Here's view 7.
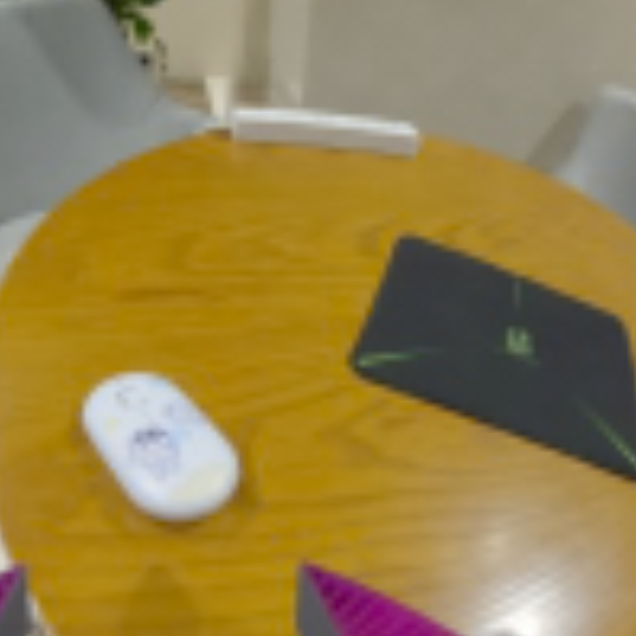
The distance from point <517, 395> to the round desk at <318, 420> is 0.15m.
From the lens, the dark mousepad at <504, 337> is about 0.43m away.
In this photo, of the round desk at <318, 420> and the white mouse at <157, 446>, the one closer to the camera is the white mouse.
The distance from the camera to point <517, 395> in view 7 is 0.38m.
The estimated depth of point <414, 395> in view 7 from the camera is 0.36m.
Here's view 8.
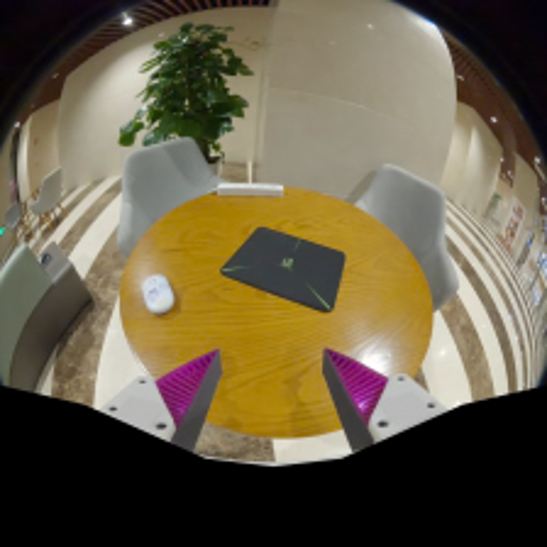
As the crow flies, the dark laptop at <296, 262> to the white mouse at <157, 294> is 0.31m.
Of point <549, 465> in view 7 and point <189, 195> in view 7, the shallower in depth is point <549, 465> in view 7.
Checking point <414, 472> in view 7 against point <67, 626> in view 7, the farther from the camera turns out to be point <414, 472> in view 7.
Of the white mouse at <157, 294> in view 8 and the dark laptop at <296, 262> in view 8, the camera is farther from the dark laptop.
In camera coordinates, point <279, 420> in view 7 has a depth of 0.33m.
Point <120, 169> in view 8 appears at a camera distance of 2.93m.
